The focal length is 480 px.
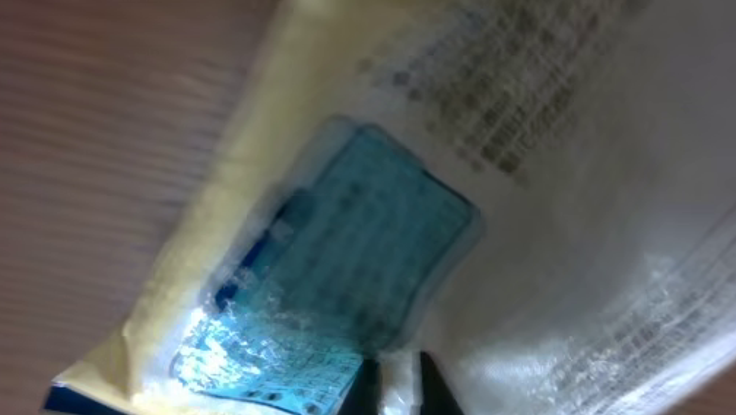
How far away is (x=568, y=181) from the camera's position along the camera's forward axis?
0.344ft

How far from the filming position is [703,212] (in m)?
0.108

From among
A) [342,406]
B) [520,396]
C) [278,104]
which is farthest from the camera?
[520,396]

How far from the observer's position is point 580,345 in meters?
0.119

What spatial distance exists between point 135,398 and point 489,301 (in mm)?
83

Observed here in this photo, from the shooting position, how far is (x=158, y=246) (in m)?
0.120

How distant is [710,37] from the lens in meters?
0.095

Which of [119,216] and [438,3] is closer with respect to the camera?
[438,3]

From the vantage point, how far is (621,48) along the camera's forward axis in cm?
9.5

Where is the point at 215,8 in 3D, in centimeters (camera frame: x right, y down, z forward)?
(-3.1, -4.0, 9.8)

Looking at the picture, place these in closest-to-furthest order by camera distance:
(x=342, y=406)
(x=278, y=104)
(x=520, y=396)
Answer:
(x=342, y=406), (x=278, y=104), (x=520, y=396)

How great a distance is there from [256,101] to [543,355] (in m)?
0.093

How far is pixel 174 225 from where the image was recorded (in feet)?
0.386

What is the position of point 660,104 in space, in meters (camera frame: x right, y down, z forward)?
(0.063, -0.022, 0.099)

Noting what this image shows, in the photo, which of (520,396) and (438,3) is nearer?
(438,3)

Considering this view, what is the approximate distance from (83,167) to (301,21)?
62 millimetres

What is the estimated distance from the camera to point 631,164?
10.4cm

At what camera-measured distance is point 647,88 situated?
0.323ft

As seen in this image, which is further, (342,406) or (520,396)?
(520,396)

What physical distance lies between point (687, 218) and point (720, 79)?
3.1cm

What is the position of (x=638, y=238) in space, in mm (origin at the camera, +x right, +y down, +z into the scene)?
(64, 7, 110)

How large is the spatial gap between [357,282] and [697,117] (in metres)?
0.082

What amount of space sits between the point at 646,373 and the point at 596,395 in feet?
0.047
